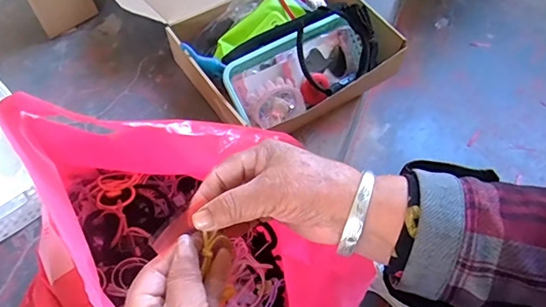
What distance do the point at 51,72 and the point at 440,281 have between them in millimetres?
797

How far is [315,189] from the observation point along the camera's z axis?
289mm

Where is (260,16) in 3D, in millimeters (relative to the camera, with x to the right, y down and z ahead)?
(-22, -242, 797)

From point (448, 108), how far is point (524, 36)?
1.184 ft

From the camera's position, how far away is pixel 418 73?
1088 millimetres

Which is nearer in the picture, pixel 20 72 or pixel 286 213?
pixel 286 213

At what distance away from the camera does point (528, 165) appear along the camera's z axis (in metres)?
0.961

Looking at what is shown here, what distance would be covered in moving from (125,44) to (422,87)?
0.665 m

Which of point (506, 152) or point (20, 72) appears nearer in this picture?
point (20, 72)

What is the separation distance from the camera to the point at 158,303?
0.282 metres

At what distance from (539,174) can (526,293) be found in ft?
2.571

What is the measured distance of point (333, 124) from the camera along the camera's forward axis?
0.781 metres

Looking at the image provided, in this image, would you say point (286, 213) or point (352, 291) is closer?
point (286, 213)

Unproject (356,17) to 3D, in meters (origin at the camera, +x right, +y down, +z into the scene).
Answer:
(0.138, -0.225, 0.748)

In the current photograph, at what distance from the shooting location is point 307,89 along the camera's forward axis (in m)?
0.739

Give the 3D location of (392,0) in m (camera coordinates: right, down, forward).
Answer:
(0.264, -0.338, 1.001)

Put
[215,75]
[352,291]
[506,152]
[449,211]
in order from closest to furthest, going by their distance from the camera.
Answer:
[449,211] → [352,291] → [215,75] → [506,152]

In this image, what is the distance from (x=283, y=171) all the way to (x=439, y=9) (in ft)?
3.819

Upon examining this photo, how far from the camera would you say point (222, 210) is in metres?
0.294

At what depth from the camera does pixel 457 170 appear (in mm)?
319

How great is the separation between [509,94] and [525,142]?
0.142m

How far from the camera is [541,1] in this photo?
129.3 cm

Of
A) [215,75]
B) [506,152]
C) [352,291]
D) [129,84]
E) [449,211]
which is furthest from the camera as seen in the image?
[506,152]
